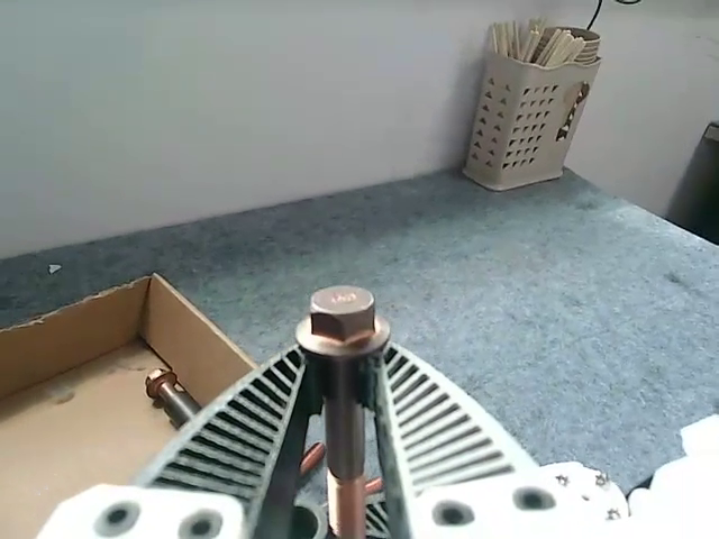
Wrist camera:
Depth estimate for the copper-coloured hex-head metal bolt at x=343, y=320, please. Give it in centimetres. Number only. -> 11.5
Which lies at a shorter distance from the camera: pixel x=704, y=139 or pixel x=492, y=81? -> pixel x=492, y=81
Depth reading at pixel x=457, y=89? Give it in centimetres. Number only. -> 62.6
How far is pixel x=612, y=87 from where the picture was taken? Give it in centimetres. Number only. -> 77.1
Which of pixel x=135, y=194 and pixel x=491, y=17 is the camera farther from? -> pixel x=491, y=17
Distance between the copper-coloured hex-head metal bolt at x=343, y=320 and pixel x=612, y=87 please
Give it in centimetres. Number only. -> 81.4
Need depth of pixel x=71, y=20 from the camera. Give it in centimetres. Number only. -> 37.7
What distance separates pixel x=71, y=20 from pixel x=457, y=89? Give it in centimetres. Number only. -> 42.0
